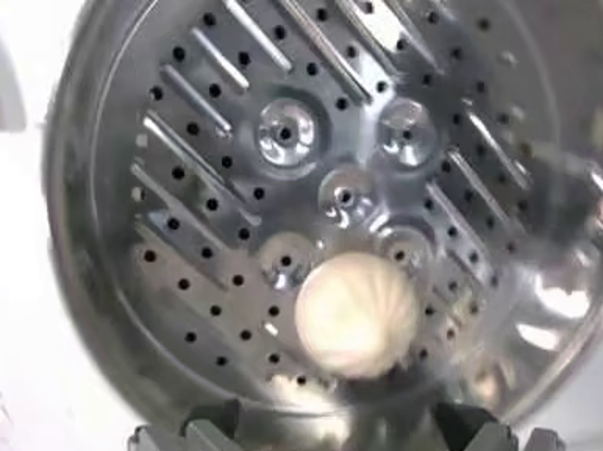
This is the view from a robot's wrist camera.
1. How much is the width of the bun?
a. 0.071 m b. 0.123 m
a. 0.071 m
2. i need the depth for the bun
a. 0.412 m b. 0.287 m c. 0.139 m d. 0.199 m
b. 0.287 m
